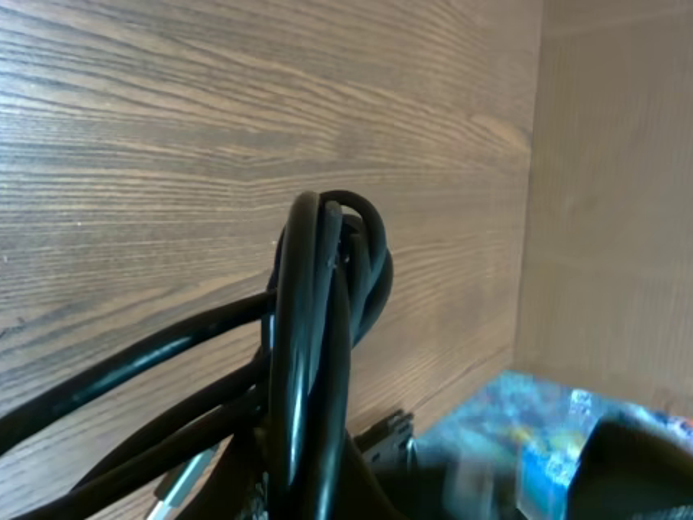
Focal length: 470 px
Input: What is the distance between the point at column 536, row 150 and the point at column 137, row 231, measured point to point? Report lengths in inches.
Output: I get 29.3 in.
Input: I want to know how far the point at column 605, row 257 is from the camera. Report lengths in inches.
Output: Roughly 31.6 in from the viewpoint.
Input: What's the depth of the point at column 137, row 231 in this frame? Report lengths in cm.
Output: Roughly 28.8 cm.
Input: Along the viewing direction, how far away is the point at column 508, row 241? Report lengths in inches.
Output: 32.0 in, roughly.
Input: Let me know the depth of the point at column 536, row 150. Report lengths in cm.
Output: The camera is 84.6 cm from the point at column 536, row 150.
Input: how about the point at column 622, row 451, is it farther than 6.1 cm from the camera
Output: Yep.
